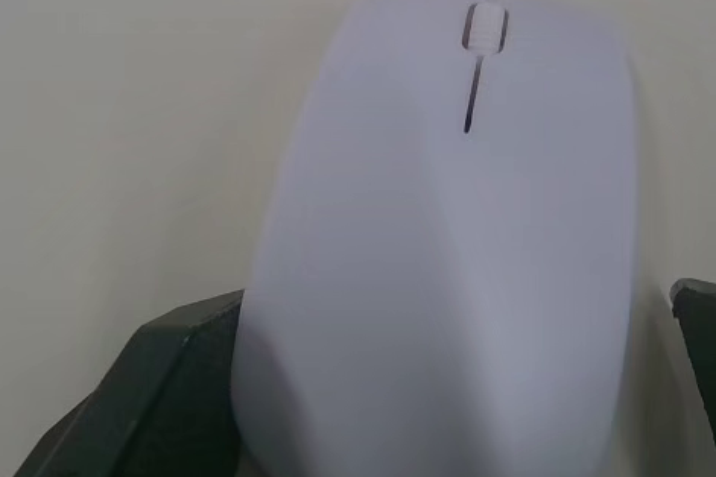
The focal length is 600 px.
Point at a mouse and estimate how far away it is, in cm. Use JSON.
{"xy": [435, 322], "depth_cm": 8.0}
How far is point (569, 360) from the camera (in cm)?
7.7
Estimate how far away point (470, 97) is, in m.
0.099
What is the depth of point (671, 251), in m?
0.099
